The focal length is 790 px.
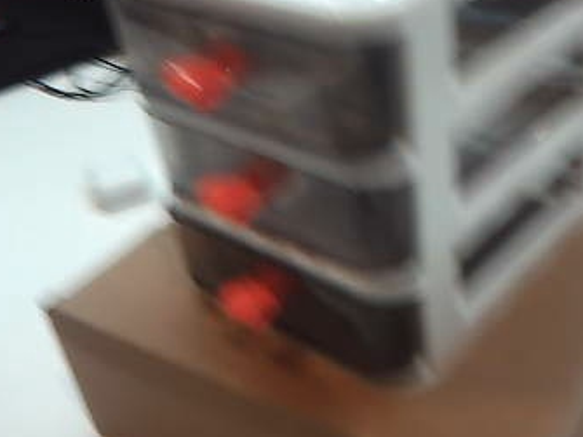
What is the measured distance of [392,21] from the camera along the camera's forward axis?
20.7 centimetres

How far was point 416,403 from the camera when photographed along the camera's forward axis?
0.970 feet

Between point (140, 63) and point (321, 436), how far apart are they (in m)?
0.151

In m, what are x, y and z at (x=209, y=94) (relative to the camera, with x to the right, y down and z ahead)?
(-0.025, -0.038, 0.245)

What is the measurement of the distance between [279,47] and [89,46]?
684mm

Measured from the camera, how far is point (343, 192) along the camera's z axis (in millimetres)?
254

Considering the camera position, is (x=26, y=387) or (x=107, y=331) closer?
(x=107, y=331)

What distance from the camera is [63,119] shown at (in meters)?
0.764

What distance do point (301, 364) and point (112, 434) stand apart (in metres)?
0.144

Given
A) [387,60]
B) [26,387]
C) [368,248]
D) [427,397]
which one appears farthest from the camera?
[26,387]

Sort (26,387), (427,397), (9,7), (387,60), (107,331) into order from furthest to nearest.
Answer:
(9,7), (26,387), (107,331), (427,397), (387,60)

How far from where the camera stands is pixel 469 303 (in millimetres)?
312

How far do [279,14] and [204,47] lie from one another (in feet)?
0.131

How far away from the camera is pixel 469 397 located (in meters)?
0.293

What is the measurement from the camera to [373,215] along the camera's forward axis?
0.253 meters

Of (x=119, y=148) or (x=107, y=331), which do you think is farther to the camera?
(x=119, y=148)

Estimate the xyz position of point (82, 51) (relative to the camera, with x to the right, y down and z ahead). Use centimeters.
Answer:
(-22.3, -17.9, 86.9)

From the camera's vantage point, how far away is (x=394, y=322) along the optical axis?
11.02 inches

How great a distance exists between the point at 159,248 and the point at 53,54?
0.517 m

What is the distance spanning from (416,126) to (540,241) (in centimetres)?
15.1

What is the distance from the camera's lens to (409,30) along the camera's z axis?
212mm

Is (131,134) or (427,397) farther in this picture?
(131,134)

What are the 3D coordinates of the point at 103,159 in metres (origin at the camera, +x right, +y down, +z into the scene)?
(-0.159, -0.051, 0.689)
